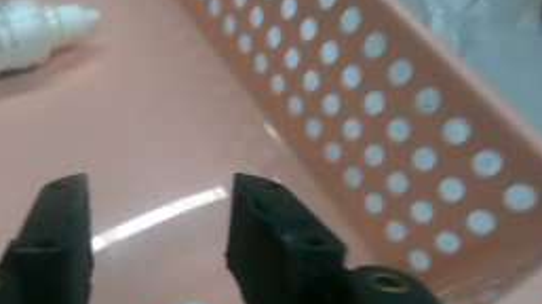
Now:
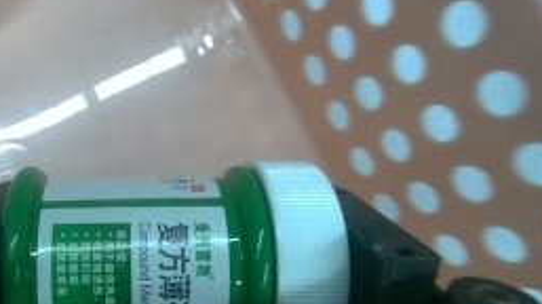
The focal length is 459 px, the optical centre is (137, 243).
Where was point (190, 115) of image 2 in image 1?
[202, 116]
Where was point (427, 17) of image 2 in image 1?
[331, 24]
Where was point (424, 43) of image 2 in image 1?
[332, 36]
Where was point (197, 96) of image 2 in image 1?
[205, 107]
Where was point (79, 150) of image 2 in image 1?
[132, 130]
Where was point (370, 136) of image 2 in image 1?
[314, 106]
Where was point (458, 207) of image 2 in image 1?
[369, 121]
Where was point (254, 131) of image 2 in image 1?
[242, 127]
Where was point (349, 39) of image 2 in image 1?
[294, 53]
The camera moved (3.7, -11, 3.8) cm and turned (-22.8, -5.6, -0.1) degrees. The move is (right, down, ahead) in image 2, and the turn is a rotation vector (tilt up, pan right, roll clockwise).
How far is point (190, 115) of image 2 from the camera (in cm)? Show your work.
Match in image 1: (202, 116)
Lens distortion: small
Corrected for the turn = (202, 116) rotated by (22.8, 5.6, 0.1) degrees = (270, -125)
Shift in y = -125 - 115 = -240 px
Pixels from centre = -125 - 243 = -368 px
Depth = (focal length × move down - pixels from centre × move ahead) / shift = (459 × (-11) - (-368) × 3.8) / (-240) = (-5049 - (-1398.4)) / (-240) = -3650.6 / (-240) = 15.2 cm
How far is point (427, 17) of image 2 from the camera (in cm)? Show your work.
Match in image 1: (331, 24)
Lens distortion: small
Corrected for the turn = (331, 24) rotated by (22.8, 5.6, 0.1) degrees = (473, -299)
Shift in y = -299 - 17 = -316 px
Pixels from centre = -299 - 243 = -542 px
Depth = (focal length × move down - pixels from centre × move ahead) / shift = (459 × (-11) - (-542) × 3.8) / (-316) = (-5049 - (-2059.6)) / (-316) = -2989.4 / (-316) = 9.5 cm
